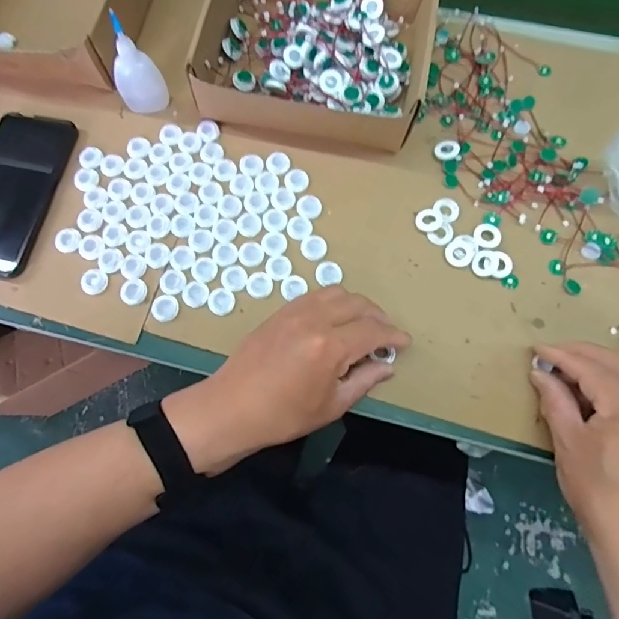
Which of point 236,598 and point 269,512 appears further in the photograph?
point 269,512

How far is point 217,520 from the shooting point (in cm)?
44.4

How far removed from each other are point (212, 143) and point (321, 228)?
140 millimetres

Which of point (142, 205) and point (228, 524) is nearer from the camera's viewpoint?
point (142, 205)

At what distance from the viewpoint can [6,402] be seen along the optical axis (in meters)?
0.786

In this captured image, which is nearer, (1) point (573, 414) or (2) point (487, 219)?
(1) point (573, 414)

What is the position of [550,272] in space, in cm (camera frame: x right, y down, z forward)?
(21.1, -3.5, 40.8)

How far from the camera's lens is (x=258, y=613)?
1.301 ft

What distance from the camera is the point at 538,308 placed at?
1.316 ft

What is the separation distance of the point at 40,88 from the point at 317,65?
0.879 feet

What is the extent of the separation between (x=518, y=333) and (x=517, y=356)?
20mm

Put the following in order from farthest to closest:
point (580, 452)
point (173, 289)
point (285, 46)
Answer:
point (285, 46)
point (173, 289)
point (580, 452)

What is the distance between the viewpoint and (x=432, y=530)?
0.541 m

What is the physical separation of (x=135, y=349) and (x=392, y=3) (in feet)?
1.390

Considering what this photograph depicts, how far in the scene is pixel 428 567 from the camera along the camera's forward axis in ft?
1.702

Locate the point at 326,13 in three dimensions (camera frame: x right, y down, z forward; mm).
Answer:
(18, -313, 441)

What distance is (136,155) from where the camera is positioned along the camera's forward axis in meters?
0.410

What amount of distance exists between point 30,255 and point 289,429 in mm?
276

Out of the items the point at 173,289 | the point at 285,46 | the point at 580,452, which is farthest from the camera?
the point at 285,46

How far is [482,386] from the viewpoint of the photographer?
0.381 m

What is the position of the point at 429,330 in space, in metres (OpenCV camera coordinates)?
(0.101, 0.016, 0.392)

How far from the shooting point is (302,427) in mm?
326

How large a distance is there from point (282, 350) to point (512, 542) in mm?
956
